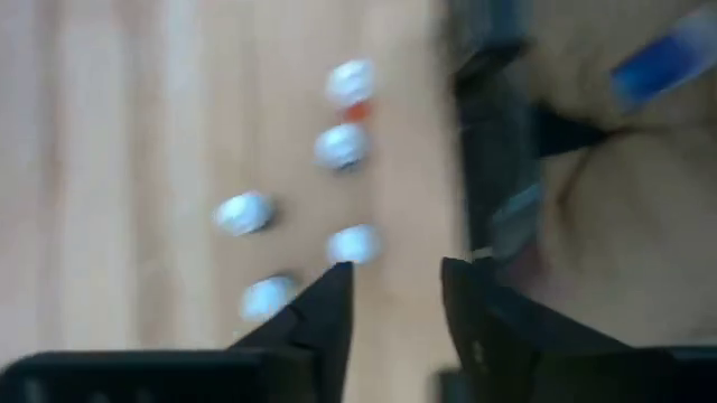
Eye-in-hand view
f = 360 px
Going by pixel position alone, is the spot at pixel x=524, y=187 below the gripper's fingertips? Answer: No.
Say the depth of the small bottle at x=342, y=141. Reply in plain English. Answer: 171 millimetres from the camera.
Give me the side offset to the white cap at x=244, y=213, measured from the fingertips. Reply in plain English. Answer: Maybe 66 millimetres left.
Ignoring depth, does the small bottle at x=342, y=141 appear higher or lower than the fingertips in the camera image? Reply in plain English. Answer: In the camera image, the small bottle at x=342, y=141 appears higher than the fingertips.
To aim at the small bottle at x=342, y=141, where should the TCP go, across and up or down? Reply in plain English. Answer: Shift it 19 millimetres left and 25 millimetres up.
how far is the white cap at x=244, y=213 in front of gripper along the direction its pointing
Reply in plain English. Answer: 64 millimetres along the approach axis.
